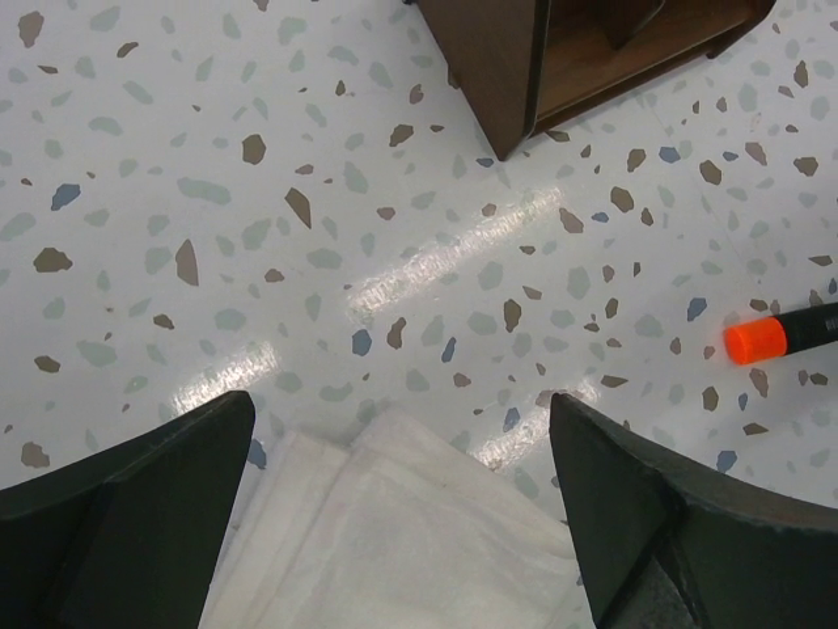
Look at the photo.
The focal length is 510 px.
How big is the sideways gap from the hand to the highlighter, and which way? -> 25.5 cm to the right.
Would the hand remain short of the highlighter following a 6.1 cm forward move along its axis? True or false? -> True.
What's the sideways correction so the jaws line up with the dark brown wooden desk organizer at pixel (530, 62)? -> 6.0 cm to the right.
how far forward must the claw go to be level with the dark brown wooden desk organizer -> 17.8 cm.
